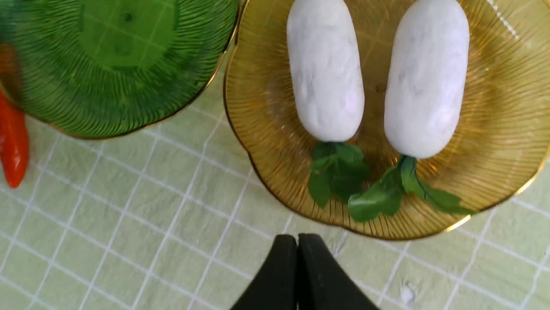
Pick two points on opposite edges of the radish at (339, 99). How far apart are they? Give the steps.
Actual span ≈ 5.1 cm
Edges: (296, 105), (364, 96)
Span in the image = √((364 - 296)² + (105 - 96)²) = 69 px
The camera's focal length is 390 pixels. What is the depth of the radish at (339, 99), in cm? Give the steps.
Depth = focal length × actual span / span in the image = 390 × 5.1 / 69 = 28.8 cm
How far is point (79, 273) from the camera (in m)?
0.37
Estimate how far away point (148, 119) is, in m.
0.34
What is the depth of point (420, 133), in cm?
27.8
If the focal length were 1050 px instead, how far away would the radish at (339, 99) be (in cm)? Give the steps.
Depth = focal length × actual span / span in the image = 1050 × 5.1 / 69 = 77.6 cm
